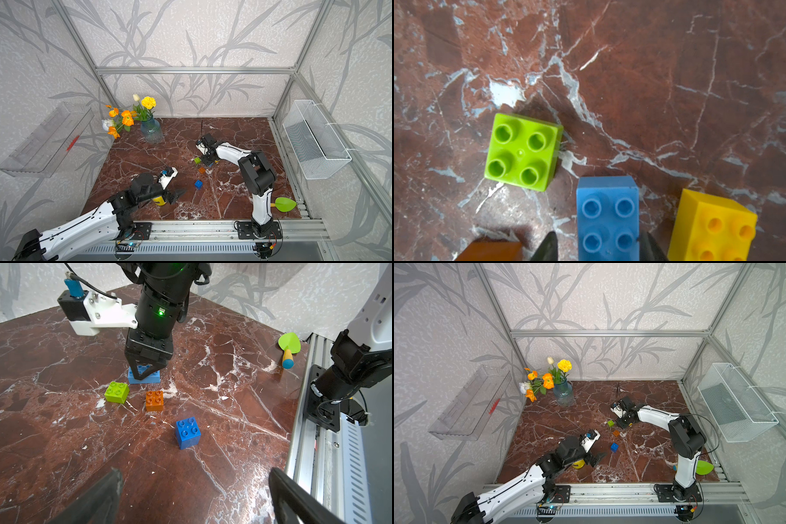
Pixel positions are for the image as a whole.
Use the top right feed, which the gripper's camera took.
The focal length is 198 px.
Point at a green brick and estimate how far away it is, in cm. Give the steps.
Pixel: (521, 151)
Edges: (516, 186), (530, 118)
Apparent span = sqrt((530 - 516)**2 + (186 - 118)**2) = 69 px
True span ~ 3.3 cm
Distance from the camera = focal length * true span / apparent span = 198 * 3.3 / 69 = 9.5 cm
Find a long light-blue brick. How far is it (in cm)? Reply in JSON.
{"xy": [607, 209], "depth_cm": 9.7}
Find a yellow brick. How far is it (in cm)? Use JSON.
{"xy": [716, 243], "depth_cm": 10.2}
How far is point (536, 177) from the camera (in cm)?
10.0
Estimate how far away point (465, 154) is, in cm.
11.8
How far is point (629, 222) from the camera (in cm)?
9.8
